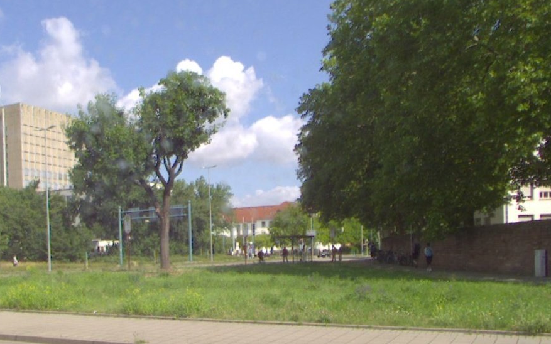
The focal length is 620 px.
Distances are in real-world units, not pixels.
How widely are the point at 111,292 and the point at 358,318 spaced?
9.02 m

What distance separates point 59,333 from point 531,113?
18.7 meters

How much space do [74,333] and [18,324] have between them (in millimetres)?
2295

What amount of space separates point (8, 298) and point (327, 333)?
927 centimetres

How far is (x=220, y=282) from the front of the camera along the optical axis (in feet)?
78.1

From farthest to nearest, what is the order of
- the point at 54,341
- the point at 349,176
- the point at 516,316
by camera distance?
the point at 349,176, the point at 516,316, the point at 54,341

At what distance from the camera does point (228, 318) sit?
1291cm

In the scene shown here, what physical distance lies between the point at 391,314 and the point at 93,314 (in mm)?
6965

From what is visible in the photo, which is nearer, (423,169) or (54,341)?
(54,341)

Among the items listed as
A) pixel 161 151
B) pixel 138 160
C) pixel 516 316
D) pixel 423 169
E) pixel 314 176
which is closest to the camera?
pixel 516 316

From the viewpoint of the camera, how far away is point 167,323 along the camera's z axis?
12746 mm

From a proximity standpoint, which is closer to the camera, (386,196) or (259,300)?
(259,300)

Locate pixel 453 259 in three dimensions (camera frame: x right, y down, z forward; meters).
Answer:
(10.14, 4.98, 37.68)

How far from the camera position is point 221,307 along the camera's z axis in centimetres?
1358

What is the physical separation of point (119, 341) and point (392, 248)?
45.8m

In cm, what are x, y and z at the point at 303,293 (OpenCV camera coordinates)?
(83, 358, 1907)

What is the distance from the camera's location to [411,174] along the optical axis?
30.4 m

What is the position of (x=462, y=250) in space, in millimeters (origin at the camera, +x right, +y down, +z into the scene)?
(10217, 4324, 36315)

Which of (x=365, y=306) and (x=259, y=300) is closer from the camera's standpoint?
(x=365, y=306)

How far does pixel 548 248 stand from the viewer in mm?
28076

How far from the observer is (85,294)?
18.3m

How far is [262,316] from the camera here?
1282cm

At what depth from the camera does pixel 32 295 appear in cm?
1546
